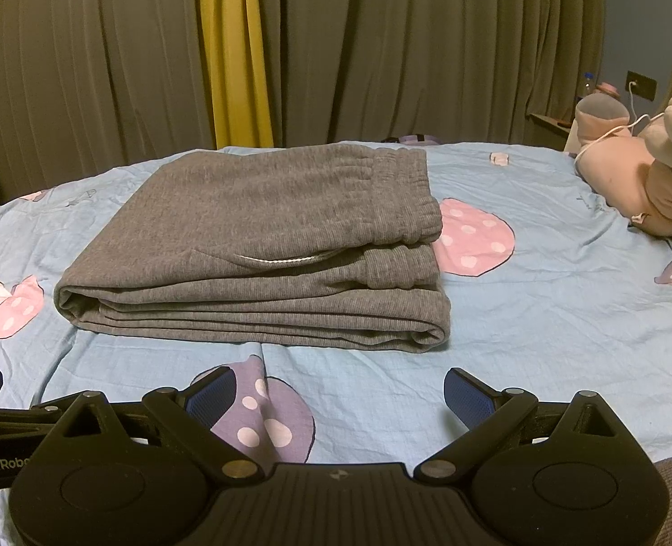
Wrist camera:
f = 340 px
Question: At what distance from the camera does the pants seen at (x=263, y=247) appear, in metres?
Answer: approx. 0.212 metres

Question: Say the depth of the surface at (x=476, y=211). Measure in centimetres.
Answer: approx. 35.7 centimetres

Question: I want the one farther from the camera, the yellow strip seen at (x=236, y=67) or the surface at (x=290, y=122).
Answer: the surface at (x=290, y=122)

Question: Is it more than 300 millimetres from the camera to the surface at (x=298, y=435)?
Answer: nope

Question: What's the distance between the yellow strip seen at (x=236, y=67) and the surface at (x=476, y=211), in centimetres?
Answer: approx. 98.0 centimetres

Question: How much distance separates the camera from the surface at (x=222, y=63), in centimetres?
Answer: approx. 94.5 centimetres

